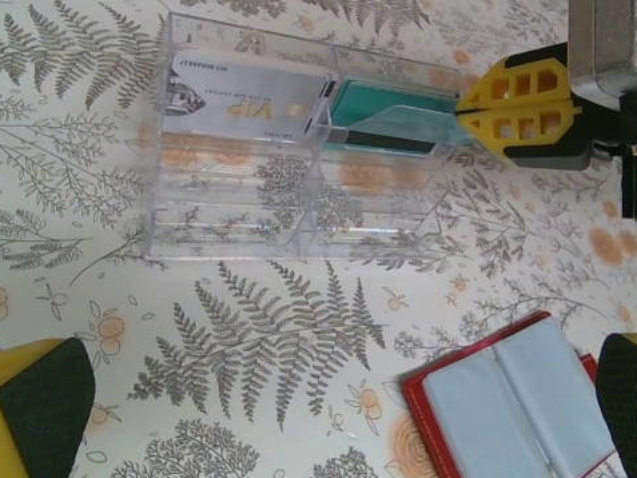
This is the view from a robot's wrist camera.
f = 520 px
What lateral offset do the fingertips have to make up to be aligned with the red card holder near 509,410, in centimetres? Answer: right by 11.4
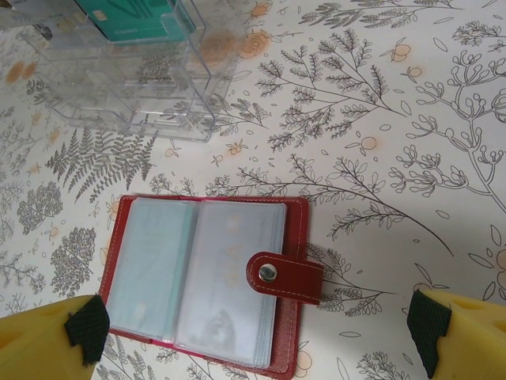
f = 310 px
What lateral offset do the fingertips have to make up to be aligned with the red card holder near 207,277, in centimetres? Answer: left by 3.1
